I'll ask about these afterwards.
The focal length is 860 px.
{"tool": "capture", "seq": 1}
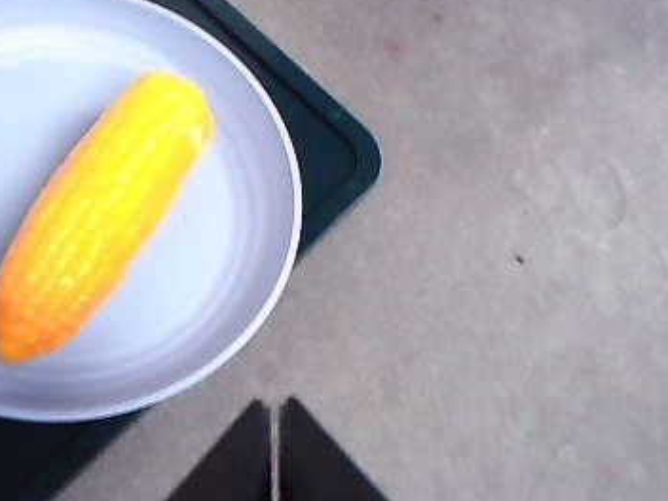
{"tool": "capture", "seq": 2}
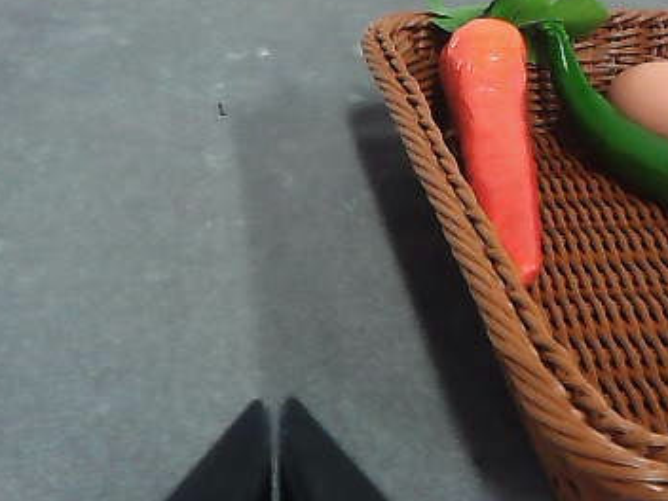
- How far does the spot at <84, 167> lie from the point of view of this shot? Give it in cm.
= 41.7
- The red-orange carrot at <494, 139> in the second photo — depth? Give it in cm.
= 35.3
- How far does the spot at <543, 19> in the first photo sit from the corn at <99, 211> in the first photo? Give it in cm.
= 31.3
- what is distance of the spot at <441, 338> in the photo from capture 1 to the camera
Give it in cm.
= 41.2
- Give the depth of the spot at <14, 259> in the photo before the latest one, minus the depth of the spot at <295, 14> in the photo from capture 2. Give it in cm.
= -28.0
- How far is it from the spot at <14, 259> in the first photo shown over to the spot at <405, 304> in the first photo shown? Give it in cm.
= 18.1
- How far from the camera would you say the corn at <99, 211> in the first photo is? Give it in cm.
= 33.6
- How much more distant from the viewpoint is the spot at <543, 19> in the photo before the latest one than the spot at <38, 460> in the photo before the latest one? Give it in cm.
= 19.2
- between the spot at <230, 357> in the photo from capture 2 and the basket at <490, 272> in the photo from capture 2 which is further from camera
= spot at <230, 357> in the photo from capture 2
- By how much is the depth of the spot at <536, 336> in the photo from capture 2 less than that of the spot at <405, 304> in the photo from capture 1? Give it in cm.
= 18.3
